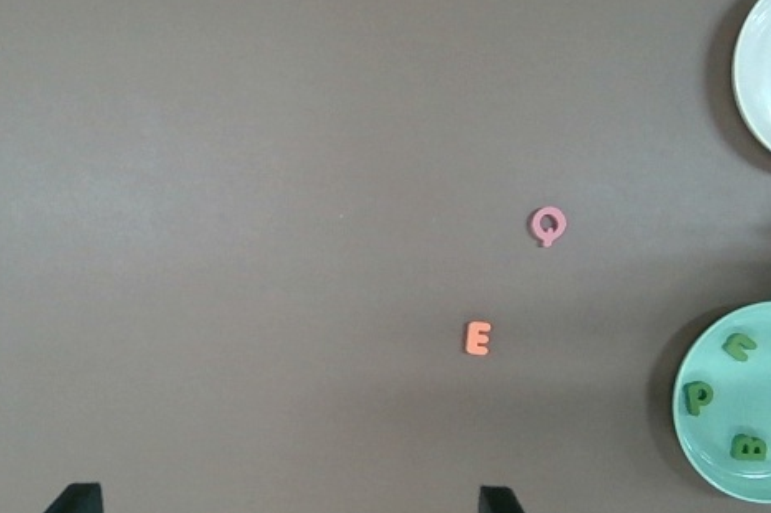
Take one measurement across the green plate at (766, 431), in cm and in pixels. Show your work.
Physical size ≈ 19.7 cm
Edges: (763, 302), (763, 502)
Apparent size = 502 - 302 = 200 px
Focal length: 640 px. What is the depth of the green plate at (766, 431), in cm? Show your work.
Distance from the camera = focal length * physical size / apparent size = 640 * 19.7 / 200 = 63.0 cm
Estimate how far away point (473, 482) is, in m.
0.641
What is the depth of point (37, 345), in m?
0.627
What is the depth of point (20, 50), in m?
0.613
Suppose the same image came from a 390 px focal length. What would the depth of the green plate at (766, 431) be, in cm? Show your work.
Distance from the camera = focal length * physical size / apparent size = 390 * 19.7 / 200 = 38.4 cm
